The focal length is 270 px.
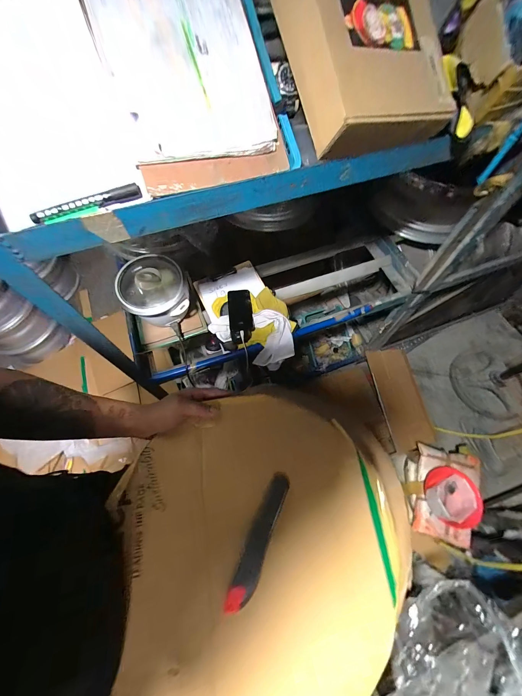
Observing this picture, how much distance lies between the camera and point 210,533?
0.382 metres

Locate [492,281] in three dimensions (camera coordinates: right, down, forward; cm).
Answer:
(123.3, -35.3, 144.1)

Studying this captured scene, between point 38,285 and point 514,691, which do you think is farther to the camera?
point 514,691

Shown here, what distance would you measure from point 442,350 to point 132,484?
1.943 meters

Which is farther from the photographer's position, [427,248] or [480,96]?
[427,248]

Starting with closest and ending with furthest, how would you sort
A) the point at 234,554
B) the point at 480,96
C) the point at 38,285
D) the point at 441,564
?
the point at 234,554 < the point at 38,285 < the point at 480,96 < the point at 441,564

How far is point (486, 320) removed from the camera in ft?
5.909

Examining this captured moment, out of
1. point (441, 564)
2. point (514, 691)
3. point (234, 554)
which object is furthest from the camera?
point (441, 564)

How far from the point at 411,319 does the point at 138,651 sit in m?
1.569

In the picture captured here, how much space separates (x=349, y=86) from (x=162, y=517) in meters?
0.633

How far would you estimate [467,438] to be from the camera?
139.9 cm

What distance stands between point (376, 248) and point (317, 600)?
1200 millimetres

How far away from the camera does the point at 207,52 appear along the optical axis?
42.2 cm

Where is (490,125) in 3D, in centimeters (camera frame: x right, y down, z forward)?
(41.1, -39.8, 48.4)

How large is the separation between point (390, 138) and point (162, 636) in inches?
31.28

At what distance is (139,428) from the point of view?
412 millimetres

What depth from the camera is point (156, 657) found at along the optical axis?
31.1 centimetres

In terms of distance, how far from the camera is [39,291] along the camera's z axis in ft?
1.411

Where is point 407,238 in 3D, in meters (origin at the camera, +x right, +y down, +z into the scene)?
(0.664, -0.494, 1.222)

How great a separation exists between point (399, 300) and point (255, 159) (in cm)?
79.8

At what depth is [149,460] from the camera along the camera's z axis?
15.86 inches

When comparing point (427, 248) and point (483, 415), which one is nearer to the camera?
point (427, 248)

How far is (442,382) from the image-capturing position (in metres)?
1.663
